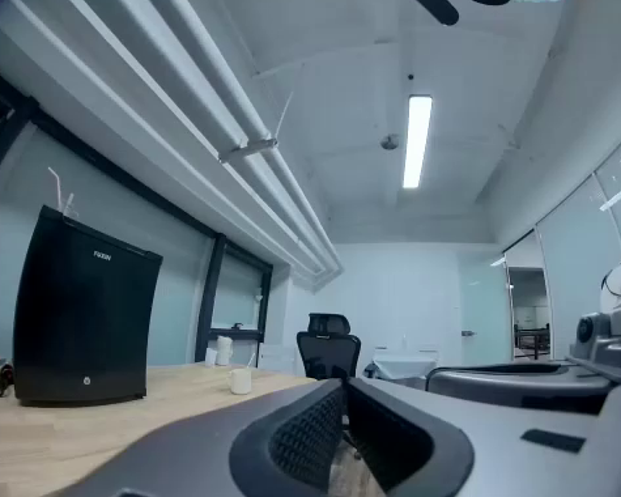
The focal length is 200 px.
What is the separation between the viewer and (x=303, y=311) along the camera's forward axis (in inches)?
109.62

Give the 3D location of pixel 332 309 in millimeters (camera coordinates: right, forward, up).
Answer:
(343, 3006, -966)

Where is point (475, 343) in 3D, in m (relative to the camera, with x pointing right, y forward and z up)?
(2.366, 2.044, -1.324)

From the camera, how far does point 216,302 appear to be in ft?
5.70

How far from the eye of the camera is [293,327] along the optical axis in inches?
95.19

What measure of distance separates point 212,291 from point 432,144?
9.949 ft

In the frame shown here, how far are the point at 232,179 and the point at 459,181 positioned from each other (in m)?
3.21

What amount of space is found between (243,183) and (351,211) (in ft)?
8.27

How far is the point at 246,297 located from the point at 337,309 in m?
1.48

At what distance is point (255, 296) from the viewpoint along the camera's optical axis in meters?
2.31

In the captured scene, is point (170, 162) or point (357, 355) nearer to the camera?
point (170, 162)

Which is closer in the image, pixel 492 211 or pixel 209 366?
pixel 209 366

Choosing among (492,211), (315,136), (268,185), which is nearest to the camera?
(268,185)

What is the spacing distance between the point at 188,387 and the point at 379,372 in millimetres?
1537

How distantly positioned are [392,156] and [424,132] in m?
0.89

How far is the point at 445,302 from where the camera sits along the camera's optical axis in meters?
2.45

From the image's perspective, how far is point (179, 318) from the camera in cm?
136.7

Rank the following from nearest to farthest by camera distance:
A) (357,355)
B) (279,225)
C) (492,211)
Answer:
(357,355) → (279,225) → (492,211)

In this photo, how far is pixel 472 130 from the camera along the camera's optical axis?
1.80 meters

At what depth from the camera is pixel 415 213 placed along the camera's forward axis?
10.592 ft

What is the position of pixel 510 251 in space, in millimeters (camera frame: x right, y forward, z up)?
(3254, 2294, 64)

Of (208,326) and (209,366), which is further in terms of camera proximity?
(208,326)

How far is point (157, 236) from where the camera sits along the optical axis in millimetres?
1277
